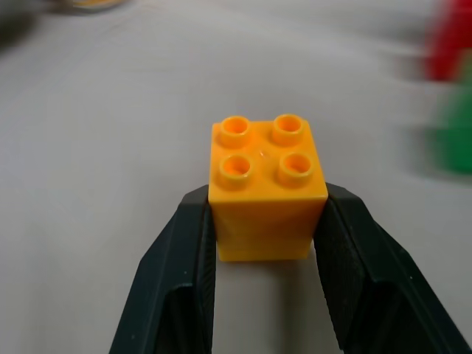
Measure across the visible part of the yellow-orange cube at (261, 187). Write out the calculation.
Physical size ≈ 3.2 cm
Edges: (208, 189), (325, 185)
Size in pixels = √((325 − 208)² + (189 − 185)²) = 117 px
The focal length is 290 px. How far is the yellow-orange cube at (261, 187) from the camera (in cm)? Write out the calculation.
Depth = focal length × physical size / size in pixels = 290 × 3.2 / 117 = 7.9 cm
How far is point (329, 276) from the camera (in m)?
0.08
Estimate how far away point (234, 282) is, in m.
0.09
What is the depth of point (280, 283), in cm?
8.9
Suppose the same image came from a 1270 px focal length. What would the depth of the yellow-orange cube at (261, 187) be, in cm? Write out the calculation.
Depth = focal length × physical size / size in pixels = 1270 × 3.2 / 117 = 34.7 cm
